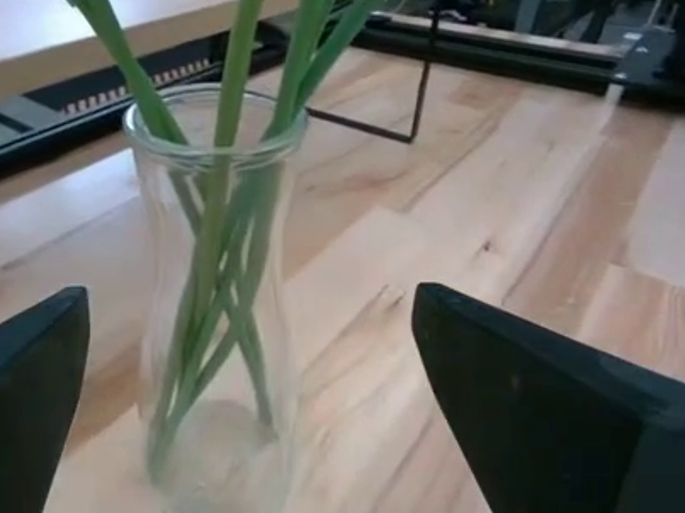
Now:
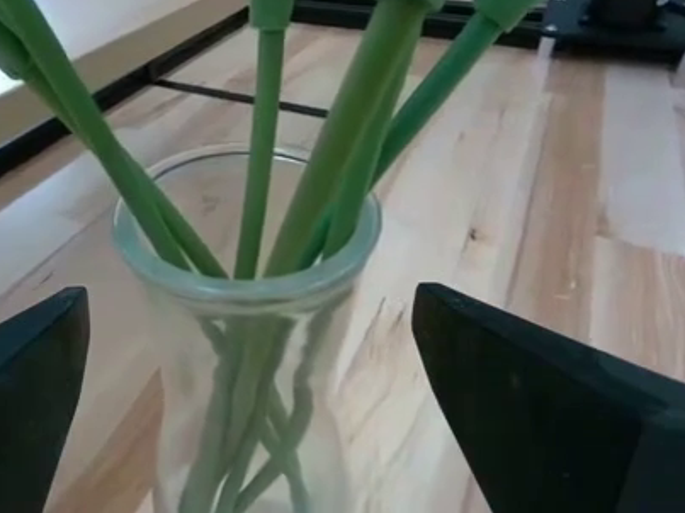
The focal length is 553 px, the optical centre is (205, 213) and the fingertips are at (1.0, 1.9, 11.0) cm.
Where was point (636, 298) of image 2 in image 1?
[631, 319]
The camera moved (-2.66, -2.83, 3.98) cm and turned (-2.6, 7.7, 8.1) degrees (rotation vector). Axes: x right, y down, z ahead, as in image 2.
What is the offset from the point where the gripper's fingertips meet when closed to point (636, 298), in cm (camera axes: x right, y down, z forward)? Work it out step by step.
Match in image 1: (631, 319)
Lens distortion: small
With the camera's turn undone = (631, 319) rotated by (2.6, -7.7, -8.1) degrees = (529, 235)
Parallax in x = 529 - 636 = -107 px
Pixels from centre = 529 - 205 = 324 px
Depth = (focal length * move right - pixels from centre * move ahead) / parallax = (553 * (-2.66) - 324 * 3.98) / (-107) = (-1470.98 - 1289.52) / (-107) = -2760.5 / (-107) = 25.8 cm
Right of the camera ~ 20.4 cm
Down from the camera ~ 4.0 cm
From the fingertips = (right, down, depth) - fingertips = (20.4, 4.0, 25.8) - (1.0, 1.9, 11.0) = (19.4, 2.1, 14.8) cm
Between the fingers? no
